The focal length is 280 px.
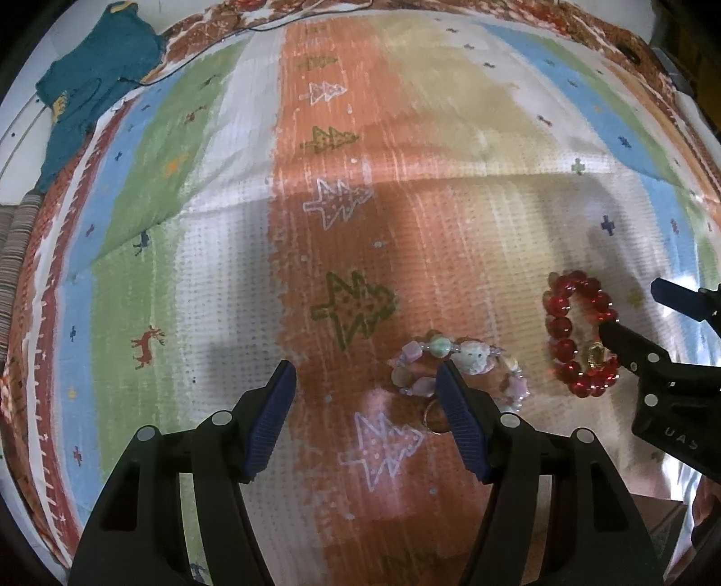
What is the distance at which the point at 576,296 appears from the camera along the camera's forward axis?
0.425 ft

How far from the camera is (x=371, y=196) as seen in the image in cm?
15.4

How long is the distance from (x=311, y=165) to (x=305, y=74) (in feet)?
0.473

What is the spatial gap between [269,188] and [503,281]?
0.491ft

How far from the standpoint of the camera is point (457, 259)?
0.140 m

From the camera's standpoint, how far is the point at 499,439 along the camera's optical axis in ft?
0.221

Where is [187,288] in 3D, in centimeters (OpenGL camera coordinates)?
(-10.6, 0.5, -14.1)

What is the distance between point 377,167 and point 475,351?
0.122 m

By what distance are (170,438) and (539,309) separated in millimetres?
176

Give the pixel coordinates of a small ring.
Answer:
[435, 416]

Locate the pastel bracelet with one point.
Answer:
[455, 360]

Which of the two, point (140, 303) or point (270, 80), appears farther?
point (270, 80)

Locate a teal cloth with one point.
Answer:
[94,76]

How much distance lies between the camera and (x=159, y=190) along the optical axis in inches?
6.74

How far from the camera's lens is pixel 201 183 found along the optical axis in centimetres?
16.6

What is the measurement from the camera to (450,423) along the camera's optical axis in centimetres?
9.3

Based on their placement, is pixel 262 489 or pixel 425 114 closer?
pixel 262 489

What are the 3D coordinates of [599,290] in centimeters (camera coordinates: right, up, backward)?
(14.5, 0.4, -12.7)

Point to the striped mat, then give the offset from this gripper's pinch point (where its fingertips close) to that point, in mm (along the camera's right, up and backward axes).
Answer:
(225,252), offset (-82, 61, -16)

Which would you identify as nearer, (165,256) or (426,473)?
(426,473)

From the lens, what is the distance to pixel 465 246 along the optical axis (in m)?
0.142
